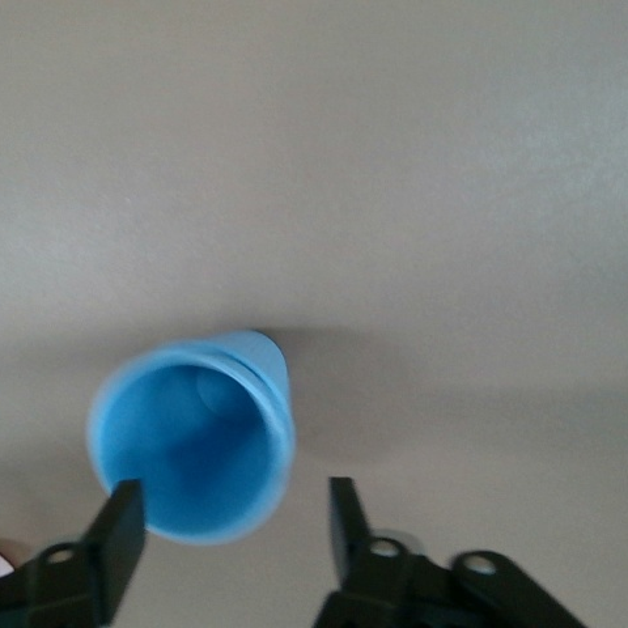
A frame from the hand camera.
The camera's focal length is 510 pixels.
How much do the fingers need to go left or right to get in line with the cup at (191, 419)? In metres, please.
My estimate is 0.031 m left.
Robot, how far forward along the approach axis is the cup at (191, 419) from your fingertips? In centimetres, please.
Still 11.7 cm.
